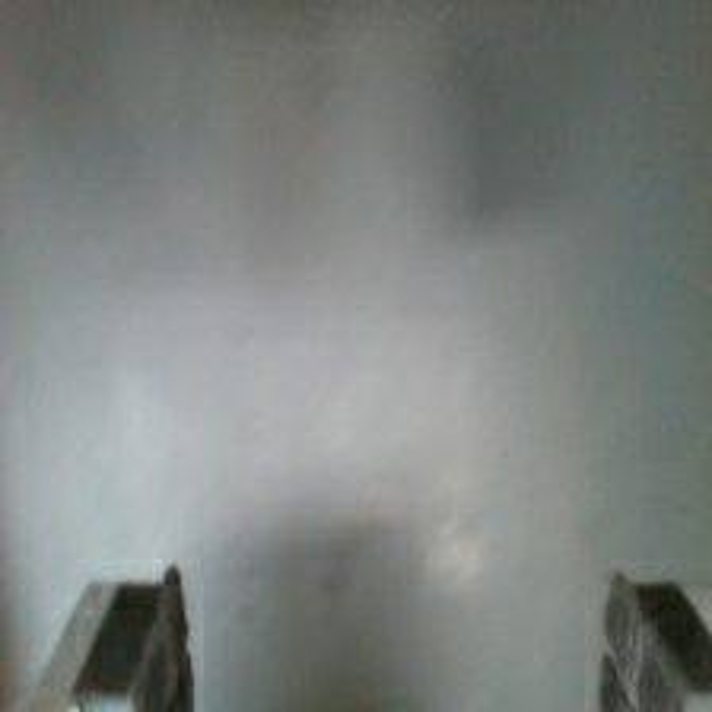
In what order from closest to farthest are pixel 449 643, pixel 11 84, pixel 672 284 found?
pixel 11 84 < pixel 672 284 < pixel 449 643

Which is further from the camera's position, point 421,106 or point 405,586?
point 405,586

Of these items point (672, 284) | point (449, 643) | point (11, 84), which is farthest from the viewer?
point (449, 643)

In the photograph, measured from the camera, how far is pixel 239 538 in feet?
0.404

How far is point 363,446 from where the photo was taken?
120 millimetres

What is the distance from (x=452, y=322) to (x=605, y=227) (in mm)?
36

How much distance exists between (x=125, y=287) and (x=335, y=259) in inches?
1.73

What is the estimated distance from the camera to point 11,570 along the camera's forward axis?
119 mm

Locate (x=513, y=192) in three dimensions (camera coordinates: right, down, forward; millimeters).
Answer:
(33, -19, 108)

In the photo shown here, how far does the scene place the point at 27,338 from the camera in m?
0.106

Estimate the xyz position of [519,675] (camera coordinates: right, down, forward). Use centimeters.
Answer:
(4.5, 5.2, 14.4)

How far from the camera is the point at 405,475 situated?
123 mm

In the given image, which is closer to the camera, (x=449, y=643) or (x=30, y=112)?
(x=30, y=112)

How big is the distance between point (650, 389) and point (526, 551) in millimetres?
38

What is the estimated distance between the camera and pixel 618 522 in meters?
0.134

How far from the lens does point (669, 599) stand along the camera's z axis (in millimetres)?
78

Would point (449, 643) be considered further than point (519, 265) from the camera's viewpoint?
Yes

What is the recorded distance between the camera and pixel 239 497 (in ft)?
0.395

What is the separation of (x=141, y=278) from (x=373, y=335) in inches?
1.96

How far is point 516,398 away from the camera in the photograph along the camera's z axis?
12.1cm

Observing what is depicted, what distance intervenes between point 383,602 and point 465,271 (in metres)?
0.055

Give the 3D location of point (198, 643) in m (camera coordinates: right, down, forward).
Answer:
(-0.042, 0.042, 0.130)

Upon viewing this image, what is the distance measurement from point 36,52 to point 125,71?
0.016m
